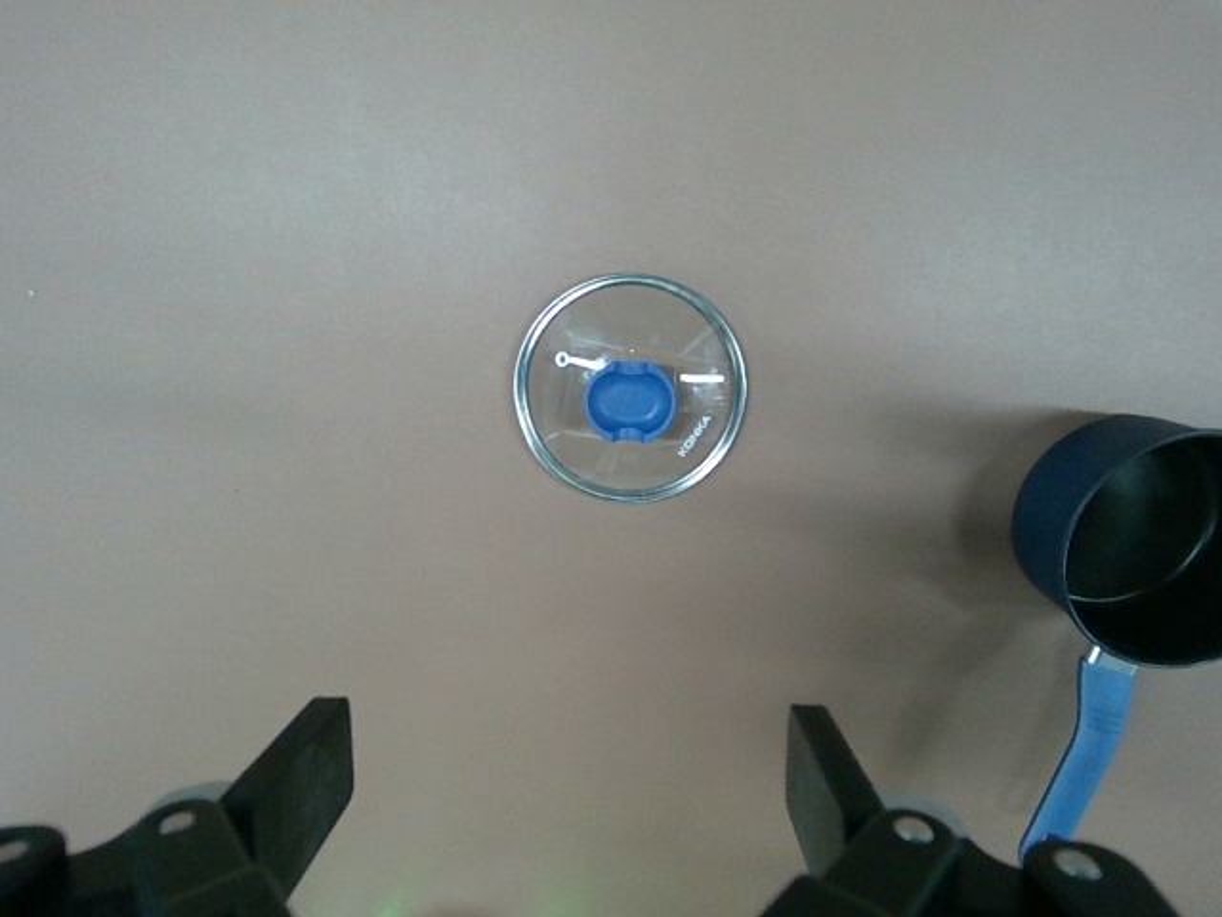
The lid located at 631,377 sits 501 millimeters from the camera.
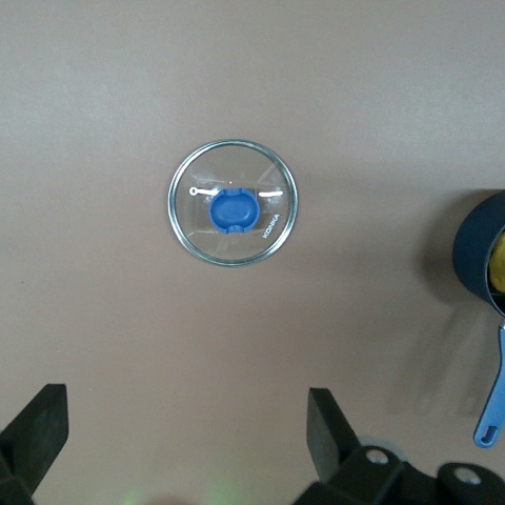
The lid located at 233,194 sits 495 millimeters from the camera.
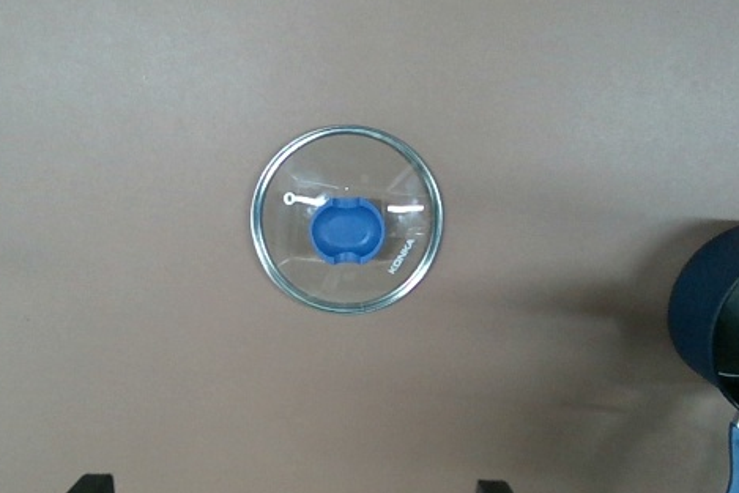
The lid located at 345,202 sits 502 millimeters from the camera.
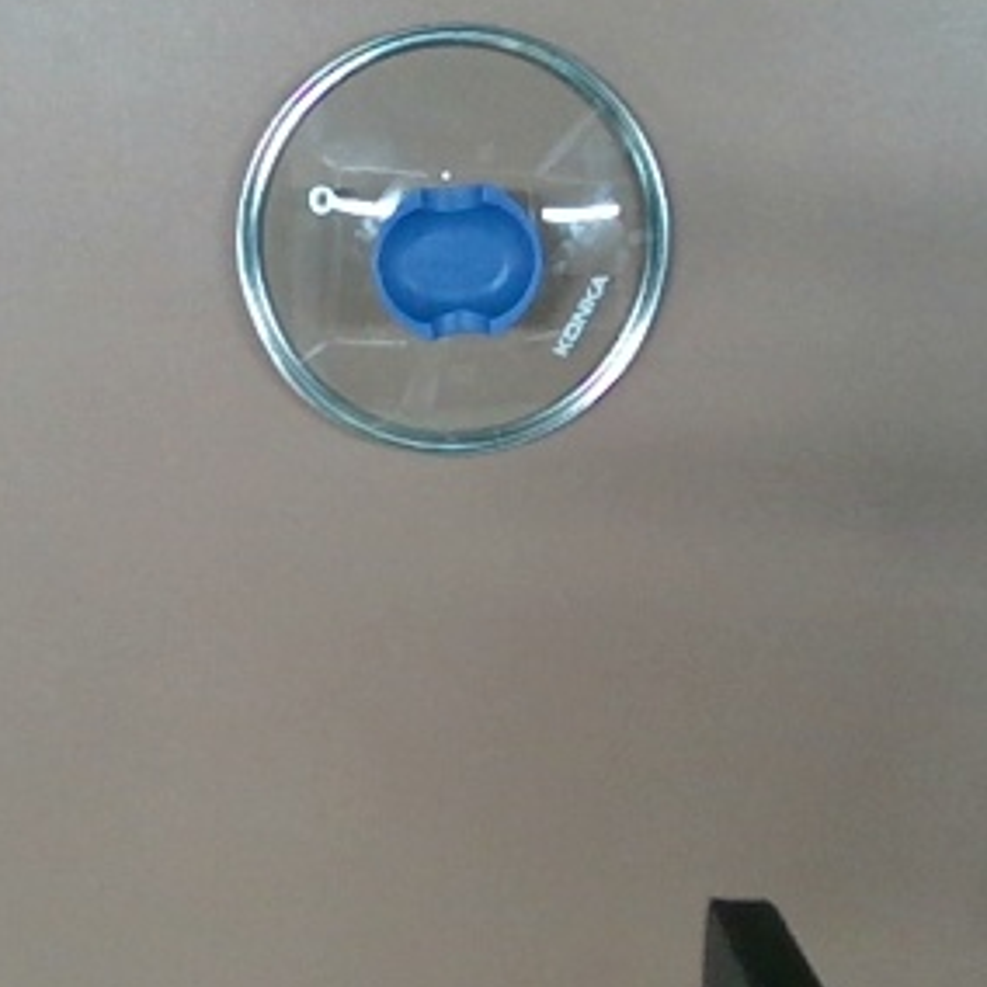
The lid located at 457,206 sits 489 millimeters from the camera.
